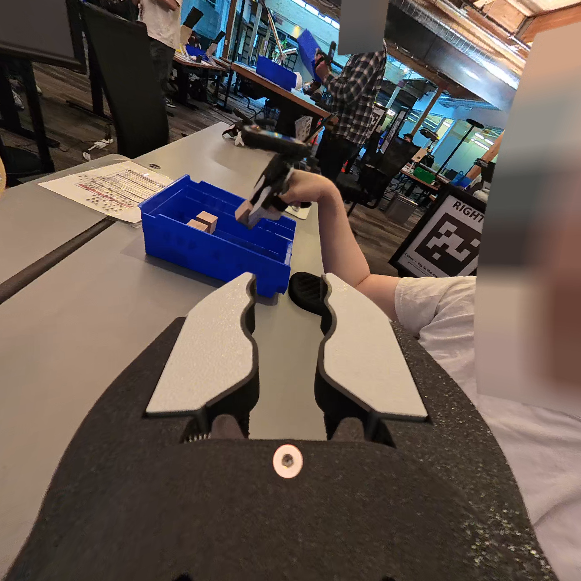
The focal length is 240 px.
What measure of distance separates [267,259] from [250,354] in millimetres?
383

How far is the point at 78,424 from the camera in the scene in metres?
0.260

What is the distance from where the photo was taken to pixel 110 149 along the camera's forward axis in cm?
220.6

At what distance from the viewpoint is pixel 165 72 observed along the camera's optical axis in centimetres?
248.0

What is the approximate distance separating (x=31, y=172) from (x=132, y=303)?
1.859m

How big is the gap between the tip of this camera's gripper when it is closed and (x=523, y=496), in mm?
328

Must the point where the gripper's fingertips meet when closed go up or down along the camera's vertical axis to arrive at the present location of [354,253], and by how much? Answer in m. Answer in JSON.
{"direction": "up", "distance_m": 0.073}

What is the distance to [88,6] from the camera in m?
0.772

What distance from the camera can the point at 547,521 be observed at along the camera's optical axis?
221 mm

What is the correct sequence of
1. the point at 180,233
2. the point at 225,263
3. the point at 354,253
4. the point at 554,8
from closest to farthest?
the point at 180,233, the point at 225,263, the point at 354,253, the point at 554,8

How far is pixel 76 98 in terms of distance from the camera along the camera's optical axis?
2.737m

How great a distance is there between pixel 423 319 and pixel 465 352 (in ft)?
0.313

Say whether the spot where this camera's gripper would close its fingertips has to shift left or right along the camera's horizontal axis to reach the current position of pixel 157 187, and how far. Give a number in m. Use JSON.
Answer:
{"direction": "left", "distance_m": 0.365}

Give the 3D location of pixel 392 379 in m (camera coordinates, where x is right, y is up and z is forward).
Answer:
(0.030, -0.026, 0.072)

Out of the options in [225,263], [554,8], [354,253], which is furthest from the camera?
[554,8]

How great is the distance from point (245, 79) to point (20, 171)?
1.513 m

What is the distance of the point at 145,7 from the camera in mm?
2036

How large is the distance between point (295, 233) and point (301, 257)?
0.153m

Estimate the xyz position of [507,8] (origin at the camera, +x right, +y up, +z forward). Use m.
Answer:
(3.753, 4.878, 4.214)

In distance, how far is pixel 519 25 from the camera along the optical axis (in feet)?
14.274

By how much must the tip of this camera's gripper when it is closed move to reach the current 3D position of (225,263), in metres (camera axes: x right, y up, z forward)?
(-0.123, 0.045, 0.325)

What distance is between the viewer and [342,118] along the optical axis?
71.51 inches

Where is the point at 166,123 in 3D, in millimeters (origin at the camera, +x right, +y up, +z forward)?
(-651, 877, 1283)

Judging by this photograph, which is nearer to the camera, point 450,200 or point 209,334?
point 209,334

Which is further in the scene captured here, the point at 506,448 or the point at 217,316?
the point at 506,448

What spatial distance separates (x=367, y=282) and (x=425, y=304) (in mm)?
129

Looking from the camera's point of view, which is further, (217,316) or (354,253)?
(354,253)
